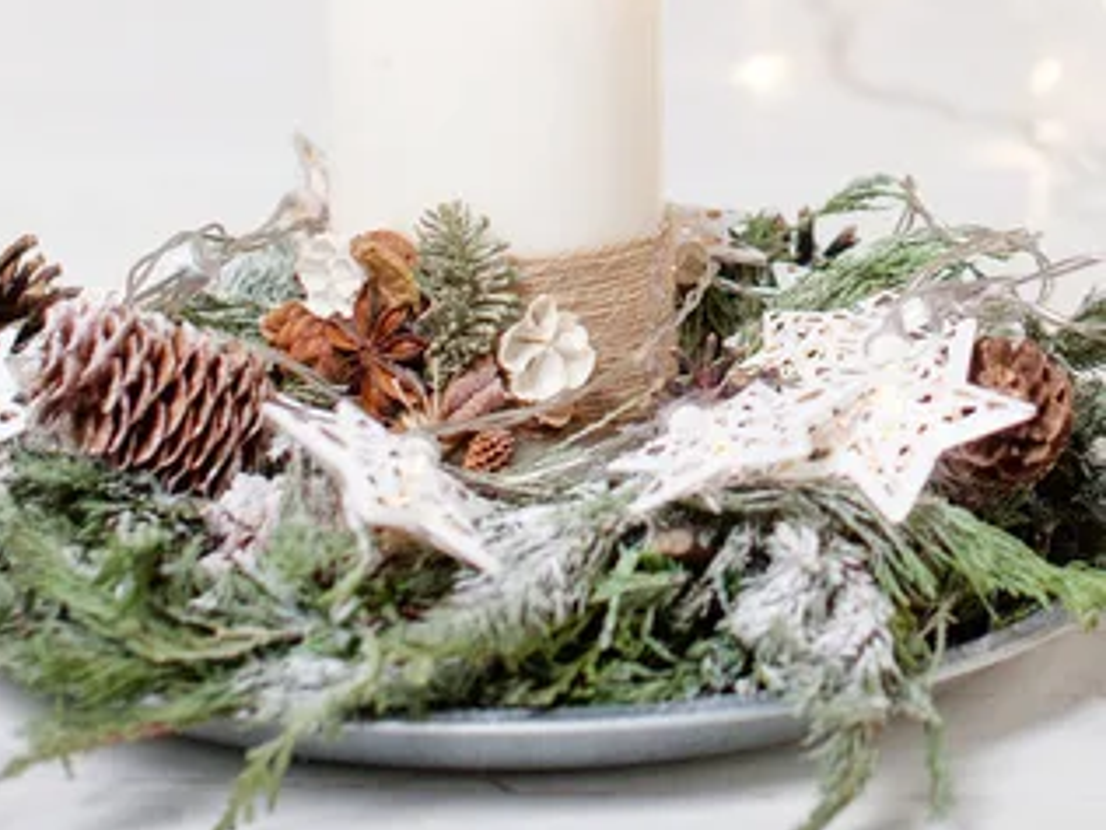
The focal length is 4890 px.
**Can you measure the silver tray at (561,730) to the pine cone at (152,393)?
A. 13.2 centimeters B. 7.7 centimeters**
A.

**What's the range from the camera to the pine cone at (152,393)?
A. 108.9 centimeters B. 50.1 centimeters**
A.

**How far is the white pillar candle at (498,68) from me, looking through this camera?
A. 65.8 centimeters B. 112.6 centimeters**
B.

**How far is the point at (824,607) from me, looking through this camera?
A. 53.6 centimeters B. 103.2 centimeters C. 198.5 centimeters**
B.

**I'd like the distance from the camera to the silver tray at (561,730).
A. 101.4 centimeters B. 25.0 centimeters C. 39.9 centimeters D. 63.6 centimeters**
A.

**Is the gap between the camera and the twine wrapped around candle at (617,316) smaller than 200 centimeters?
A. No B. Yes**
B.

